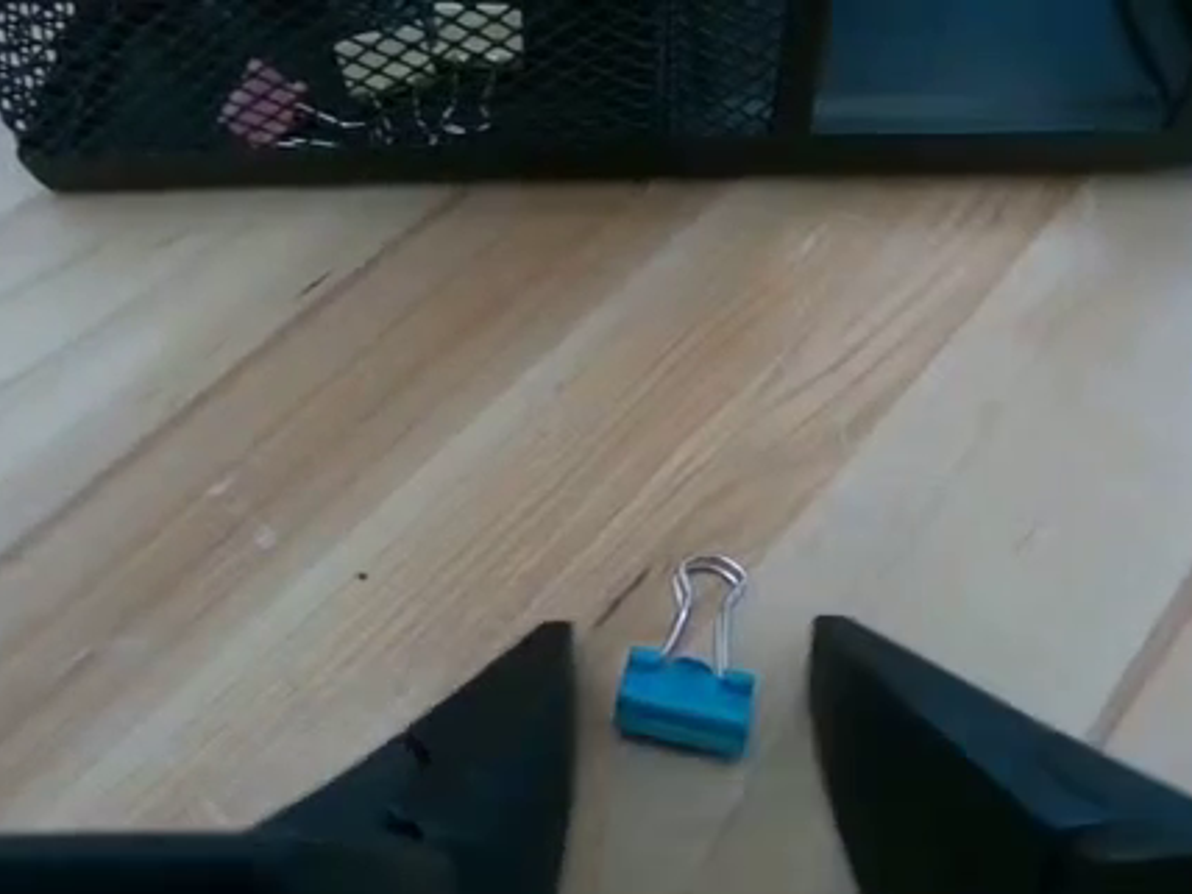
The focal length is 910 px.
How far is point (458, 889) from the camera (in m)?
0.057
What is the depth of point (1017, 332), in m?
0.110
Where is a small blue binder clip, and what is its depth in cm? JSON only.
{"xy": [686, 697], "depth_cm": 9.1}
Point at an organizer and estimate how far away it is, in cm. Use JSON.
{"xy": [756, 71], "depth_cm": 13.2}
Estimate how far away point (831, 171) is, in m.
0.128
